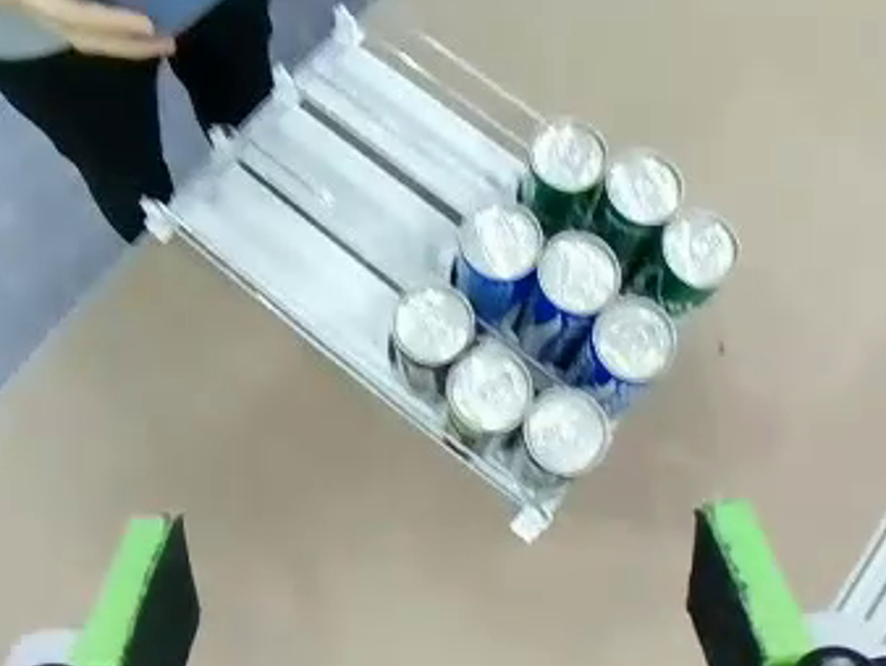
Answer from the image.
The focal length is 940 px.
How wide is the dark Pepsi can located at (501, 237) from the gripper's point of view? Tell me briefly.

Approximately 4.7 centimeters.

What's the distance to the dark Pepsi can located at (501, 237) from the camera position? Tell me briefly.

58.2 centimeters.

